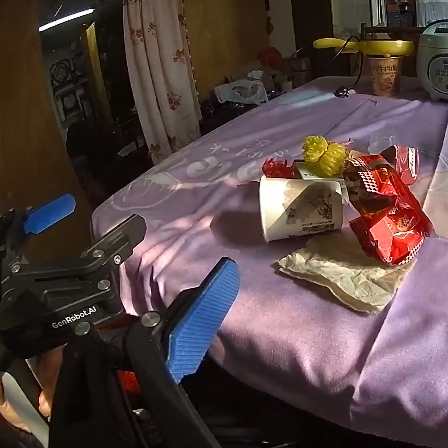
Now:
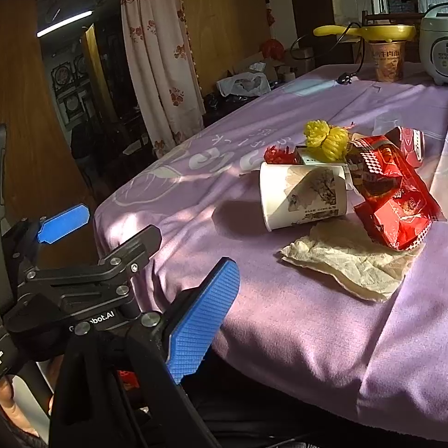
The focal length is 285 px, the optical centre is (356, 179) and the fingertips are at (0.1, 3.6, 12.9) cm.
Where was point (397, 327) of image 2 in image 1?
[389, 338]
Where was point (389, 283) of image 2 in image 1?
[382, 296]
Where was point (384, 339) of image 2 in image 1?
[377, 349]
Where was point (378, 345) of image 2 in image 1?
[371, 354]
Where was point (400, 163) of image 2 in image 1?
[395, 182]
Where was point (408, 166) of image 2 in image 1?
[403, 184]
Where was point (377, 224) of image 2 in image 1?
[372, 239]
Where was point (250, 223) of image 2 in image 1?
[248, 234]
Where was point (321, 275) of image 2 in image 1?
[316, 287]
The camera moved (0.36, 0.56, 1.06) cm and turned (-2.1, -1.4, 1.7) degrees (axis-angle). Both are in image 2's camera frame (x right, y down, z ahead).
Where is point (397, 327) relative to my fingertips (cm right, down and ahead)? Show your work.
Same point in image 1: (389, 338)
Lens distortion: too large to triangulate
Estimated depth: about 17.8 cm
Right of the camera: about 2.9 cm
Down from the camera: about 10.4 cm
From the fingertips = (right, down, depth) - fingertips = (2.9, 10.4, 17.8) - (0.1, 3.6, 12.9) = (2.8, 6.8, 4.9) cm
Between the fingers? no
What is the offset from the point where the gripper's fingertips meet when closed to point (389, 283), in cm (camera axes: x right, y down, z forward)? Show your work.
Same point in image 1: (382, 296)
Lens distortion: small
Without the rotation = (382, 296) rotated by (2.1, 1.4, -1.7) degrees = (392, 283)
Disparity in x = 392 - 389 = 3 px, too small to triangulate
Estimated depth: about 20.7 cm
Right of the camera: about 2.6 cm
Down from the camera: about 7.9 cm
From the fingertips = (right, down, depth) - fingertips = (2.6, 7.9, 20.7) - (0.1, 3.6, 12.9) = (2.5, 4.3, 7.8) cm
Between the fingers? no
